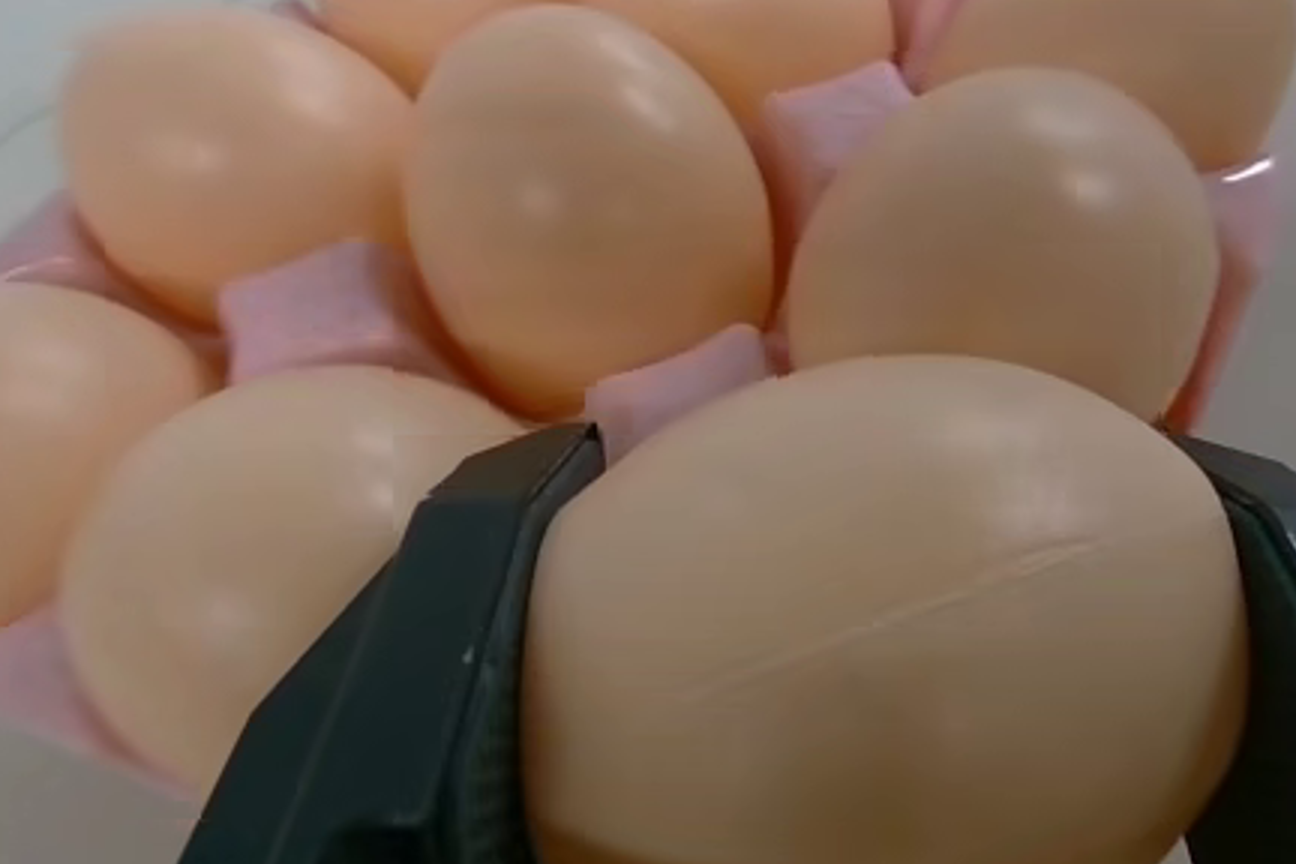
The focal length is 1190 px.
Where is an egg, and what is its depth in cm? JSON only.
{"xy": [889, 673], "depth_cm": 6.4}
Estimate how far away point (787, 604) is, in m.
0.07
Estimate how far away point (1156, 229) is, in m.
0.10
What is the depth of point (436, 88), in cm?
11.2
